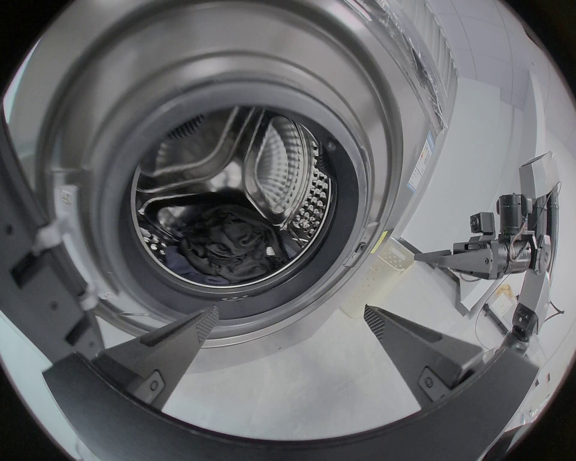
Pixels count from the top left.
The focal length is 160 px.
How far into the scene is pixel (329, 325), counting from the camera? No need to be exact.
24 inches

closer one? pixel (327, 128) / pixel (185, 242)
pixel (327, 128)

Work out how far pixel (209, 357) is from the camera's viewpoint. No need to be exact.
11 inches

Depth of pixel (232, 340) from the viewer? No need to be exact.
10 inches

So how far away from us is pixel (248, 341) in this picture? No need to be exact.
11 inches

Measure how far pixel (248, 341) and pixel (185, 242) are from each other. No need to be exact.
10 inches

